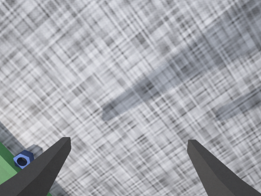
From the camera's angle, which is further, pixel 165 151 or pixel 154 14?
pixel 165 151

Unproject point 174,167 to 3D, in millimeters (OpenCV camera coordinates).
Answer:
(50, 77, 198)

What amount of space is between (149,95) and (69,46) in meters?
0.09

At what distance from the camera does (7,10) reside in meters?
0.16

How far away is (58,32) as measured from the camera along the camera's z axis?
6.44 inches

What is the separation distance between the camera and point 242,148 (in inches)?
7.62

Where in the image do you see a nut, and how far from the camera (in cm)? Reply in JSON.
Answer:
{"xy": [21, 161], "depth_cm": 18.9}

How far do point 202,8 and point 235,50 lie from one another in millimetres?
50

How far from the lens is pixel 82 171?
0.20m

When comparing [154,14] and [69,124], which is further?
[69,124]

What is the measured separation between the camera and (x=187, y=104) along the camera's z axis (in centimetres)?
18.1

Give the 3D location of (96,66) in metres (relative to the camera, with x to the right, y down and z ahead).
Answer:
(-0.032, -0.030, 0.171)

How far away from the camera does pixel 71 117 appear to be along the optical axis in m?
0.18

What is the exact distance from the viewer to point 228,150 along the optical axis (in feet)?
0.64

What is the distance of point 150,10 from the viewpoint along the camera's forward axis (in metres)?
0.16

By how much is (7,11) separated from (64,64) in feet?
0.21

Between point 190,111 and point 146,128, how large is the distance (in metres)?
0.05
